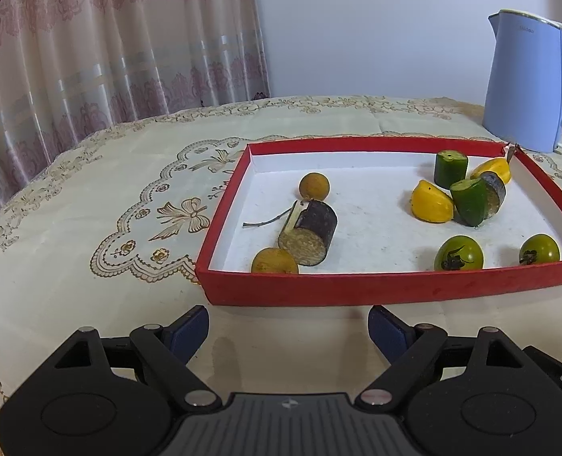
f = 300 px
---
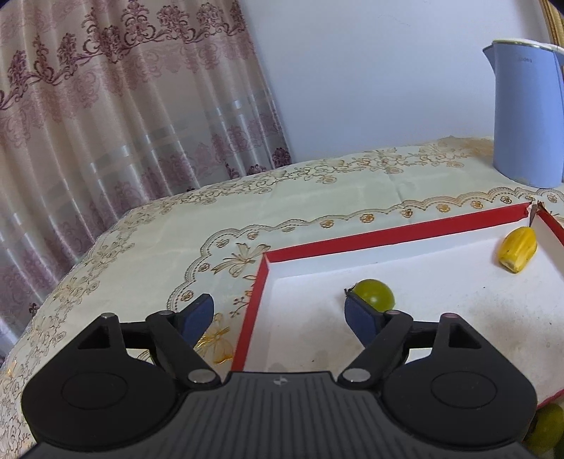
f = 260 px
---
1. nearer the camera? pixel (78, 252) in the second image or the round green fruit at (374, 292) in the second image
round green fruit at (374, 292) in the second image
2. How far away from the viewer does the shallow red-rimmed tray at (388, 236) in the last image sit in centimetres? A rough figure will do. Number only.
24
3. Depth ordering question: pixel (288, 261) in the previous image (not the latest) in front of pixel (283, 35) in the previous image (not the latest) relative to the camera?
Yes.
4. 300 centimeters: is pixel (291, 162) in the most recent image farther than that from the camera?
No.
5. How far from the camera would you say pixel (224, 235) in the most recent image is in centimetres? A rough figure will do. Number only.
40
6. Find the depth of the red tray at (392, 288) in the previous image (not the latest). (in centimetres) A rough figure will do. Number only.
16
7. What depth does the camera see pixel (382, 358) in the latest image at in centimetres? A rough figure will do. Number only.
7
